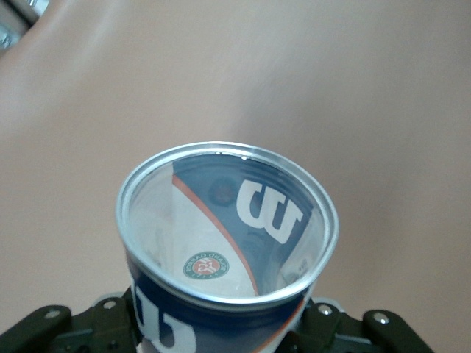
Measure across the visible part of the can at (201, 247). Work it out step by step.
Physical size ≈ 7.6 cm
Endpoints: (124, 247), (333, 247)
Size in the image = 333 - 124 = 209 px
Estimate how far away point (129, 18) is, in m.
0.355
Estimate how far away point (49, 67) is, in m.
0.340
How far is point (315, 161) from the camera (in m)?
0.359
